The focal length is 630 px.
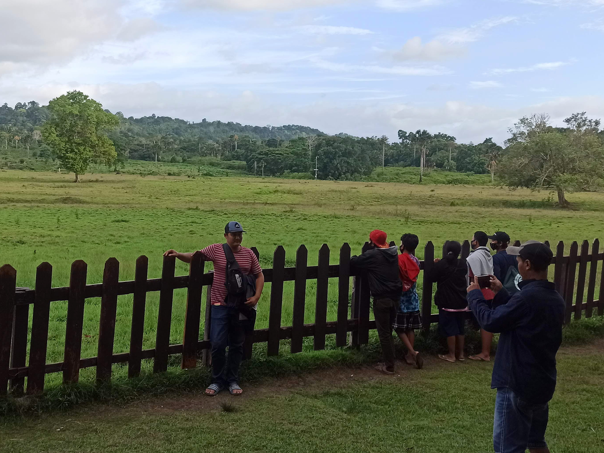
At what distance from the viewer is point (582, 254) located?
976 centimetres

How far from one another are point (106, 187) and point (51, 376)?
48.5 m

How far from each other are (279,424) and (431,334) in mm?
3352

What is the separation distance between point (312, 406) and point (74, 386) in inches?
87.3

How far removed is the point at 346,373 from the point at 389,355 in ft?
1.75

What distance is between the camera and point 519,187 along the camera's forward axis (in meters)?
62.3

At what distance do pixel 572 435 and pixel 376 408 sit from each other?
1659mm

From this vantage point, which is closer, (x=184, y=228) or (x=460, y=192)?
(x=184, y=228)

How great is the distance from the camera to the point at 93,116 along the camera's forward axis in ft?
199

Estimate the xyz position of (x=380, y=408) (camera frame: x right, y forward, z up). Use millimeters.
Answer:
(735, 6120, -1725)

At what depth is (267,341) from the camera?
710cm

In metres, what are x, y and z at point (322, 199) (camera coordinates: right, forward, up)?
(1.46, 47.46, 2.07)

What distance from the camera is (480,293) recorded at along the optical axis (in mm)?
4308

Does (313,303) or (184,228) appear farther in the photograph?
(184,228)

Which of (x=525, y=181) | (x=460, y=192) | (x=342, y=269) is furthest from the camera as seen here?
(x=460, y=192)

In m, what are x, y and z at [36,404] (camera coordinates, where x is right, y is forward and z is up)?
(-2.32, 5.32, -1.55)

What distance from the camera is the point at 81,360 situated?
573cm

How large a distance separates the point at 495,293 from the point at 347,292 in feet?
10.1

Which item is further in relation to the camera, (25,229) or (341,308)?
(25,229)

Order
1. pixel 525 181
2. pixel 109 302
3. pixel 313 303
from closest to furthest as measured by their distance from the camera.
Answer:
pixel 109 302
pixel 313 303
pixel 525 181

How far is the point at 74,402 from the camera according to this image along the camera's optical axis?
551 centimetres

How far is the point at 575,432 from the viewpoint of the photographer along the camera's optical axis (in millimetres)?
5758

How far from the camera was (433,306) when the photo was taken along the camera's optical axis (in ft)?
31.2
